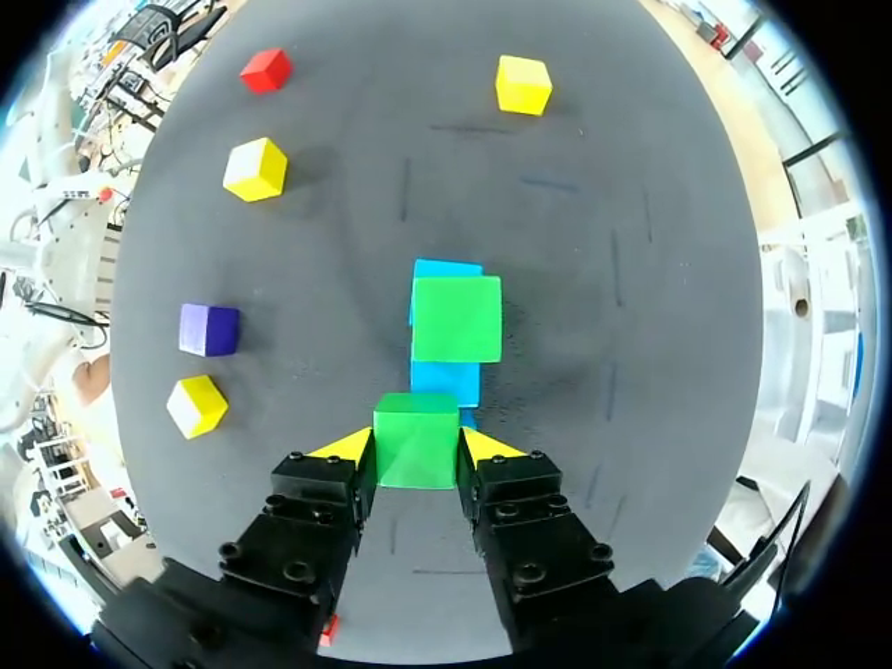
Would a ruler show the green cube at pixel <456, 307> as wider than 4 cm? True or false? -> false
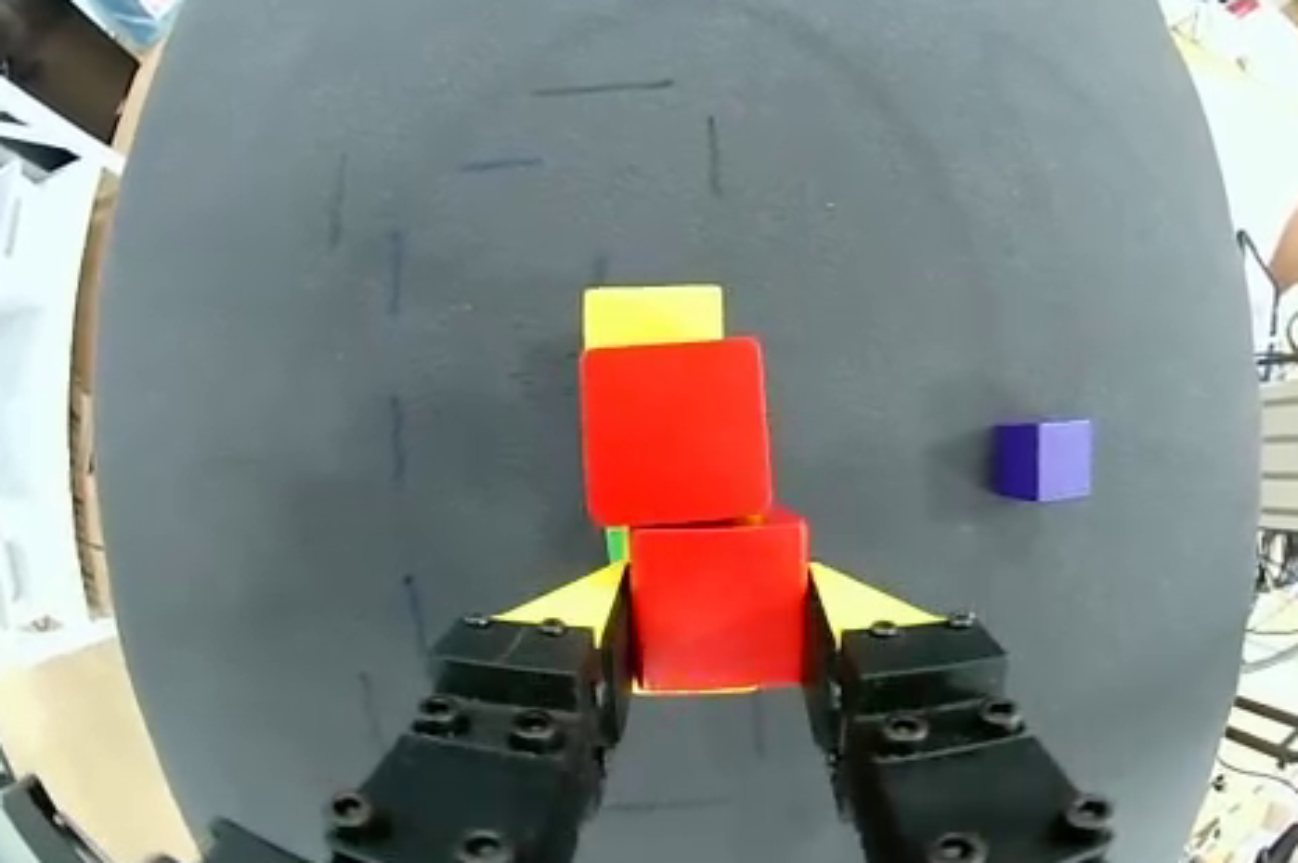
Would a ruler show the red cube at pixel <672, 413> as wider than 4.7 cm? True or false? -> false
